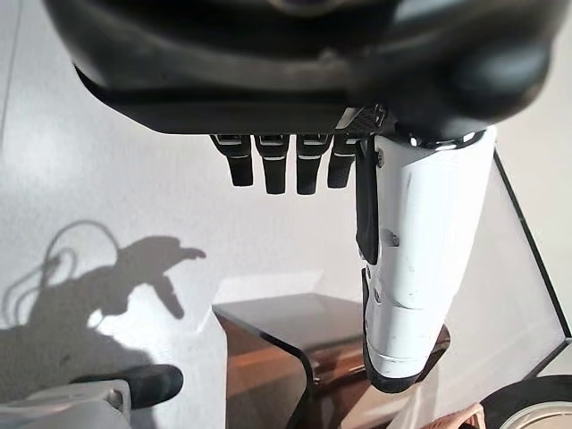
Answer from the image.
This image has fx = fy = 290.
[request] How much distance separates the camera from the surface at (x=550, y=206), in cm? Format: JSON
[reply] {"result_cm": 150.1}
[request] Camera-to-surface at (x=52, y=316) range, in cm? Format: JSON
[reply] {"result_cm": 47.5}
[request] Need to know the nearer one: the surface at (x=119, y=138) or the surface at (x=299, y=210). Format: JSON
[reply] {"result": "surface at (x=119, y=138)"}
